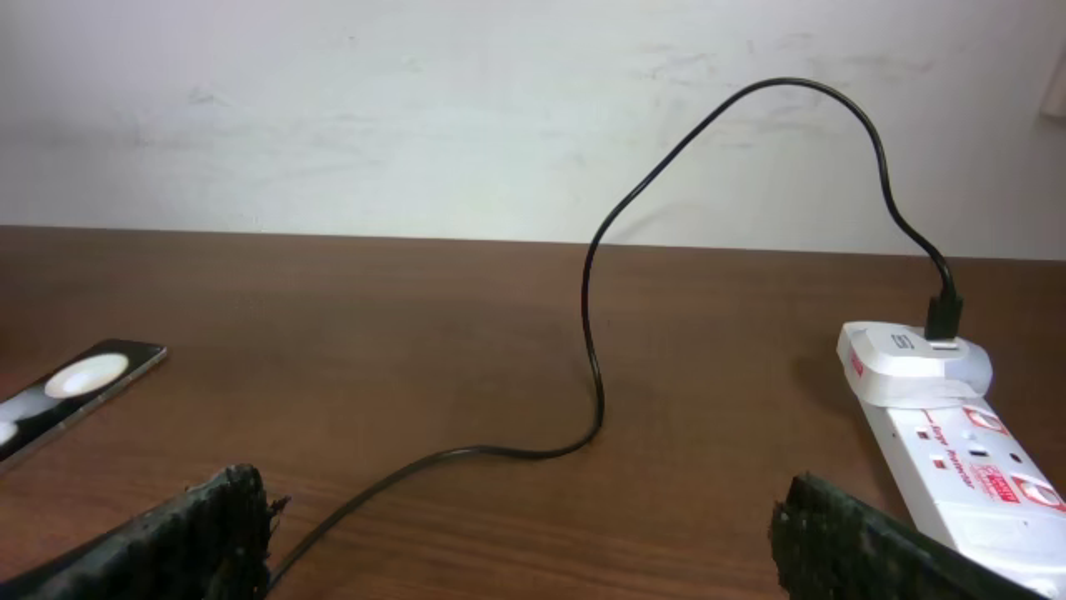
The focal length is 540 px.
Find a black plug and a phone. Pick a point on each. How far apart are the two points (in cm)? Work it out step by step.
Black plug: pixel (945, 307), depth ~ 31.0 cm
Phone: pixel (90, 377), depth ~ 42.7 cm
Gap in the image plane ~ 59.3 cm
Depth gap = 42.7 - 31.0 = 11.7 cm
Straight-line distance = sqrt(gap in the image plane**2 + depth gap**2) = sqrt(59.3**2 + 11.7**2) = 60.4 cm
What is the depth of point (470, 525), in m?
0.294
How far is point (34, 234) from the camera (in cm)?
75.7
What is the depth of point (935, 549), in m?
0.065
